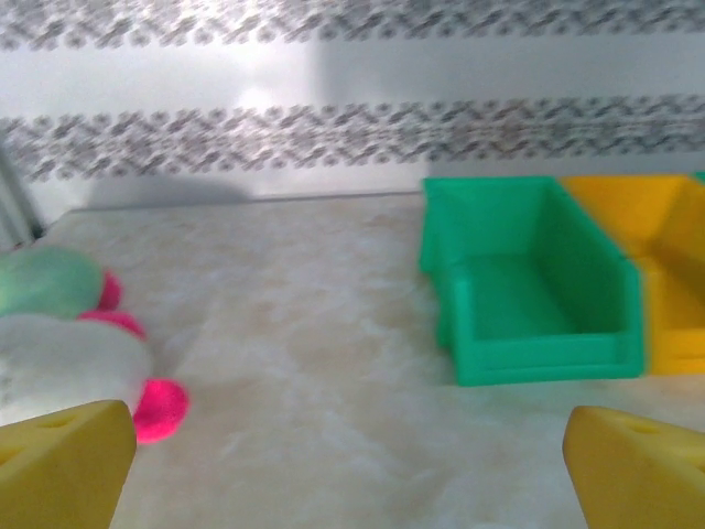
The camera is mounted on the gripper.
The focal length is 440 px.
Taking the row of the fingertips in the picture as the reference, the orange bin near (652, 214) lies above it.
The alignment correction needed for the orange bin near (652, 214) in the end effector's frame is 11.2 inches right and 2.3 inches down.
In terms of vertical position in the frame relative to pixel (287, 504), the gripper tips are further up.
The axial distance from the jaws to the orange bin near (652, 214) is 12.4 inches.
